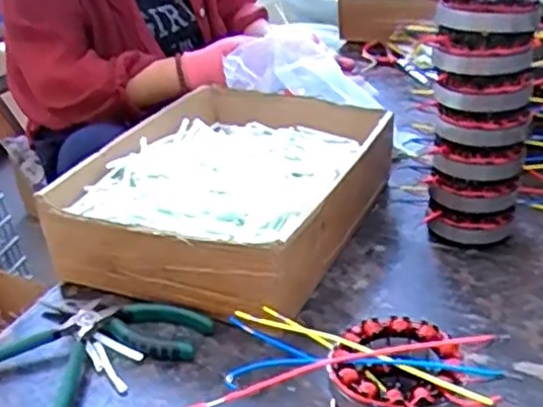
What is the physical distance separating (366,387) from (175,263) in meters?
0.208

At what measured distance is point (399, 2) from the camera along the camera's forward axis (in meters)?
1.239

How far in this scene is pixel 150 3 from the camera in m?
1.073

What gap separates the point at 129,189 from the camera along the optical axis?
2.111 ft

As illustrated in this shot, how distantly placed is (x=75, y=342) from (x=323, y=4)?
3.835 ft

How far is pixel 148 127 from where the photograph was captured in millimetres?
738

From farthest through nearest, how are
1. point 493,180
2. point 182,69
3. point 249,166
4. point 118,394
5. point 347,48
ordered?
point 347,48, point 182,69, point 249,166, point 493,180, point 118,394

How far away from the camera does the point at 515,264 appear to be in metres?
0.636

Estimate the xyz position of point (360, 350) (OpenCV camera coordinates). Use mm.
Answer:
(58, 96, 448)

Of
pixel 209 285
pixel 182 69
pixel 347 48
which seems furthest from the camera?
pixel 347 48

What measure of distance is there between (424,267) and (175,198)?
241mm

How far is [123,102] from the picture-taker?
973 mm

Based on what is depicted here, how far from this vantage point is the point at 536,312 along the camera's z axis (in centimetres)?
58.0

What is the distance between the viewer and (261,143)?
76.0 centimetres

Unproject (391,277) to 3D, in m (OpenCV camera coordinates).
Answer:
(0.111, 0.069, 0.636)

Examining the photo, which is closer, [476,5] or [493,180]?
[476,5]

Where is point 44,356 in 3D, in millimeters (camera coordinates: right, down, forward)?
(-180, 121, 547)

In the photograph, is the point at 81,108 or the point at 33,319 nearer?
the point at 33,319

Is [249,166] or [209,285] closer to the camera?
[209,285]

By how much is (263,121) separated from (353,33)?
1.642 ft

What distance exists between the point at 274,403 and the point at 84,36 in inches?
25.72

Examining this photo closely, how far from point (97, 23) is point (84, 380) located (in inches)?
24.01

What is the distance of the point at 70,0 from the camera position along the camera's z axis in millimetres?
957
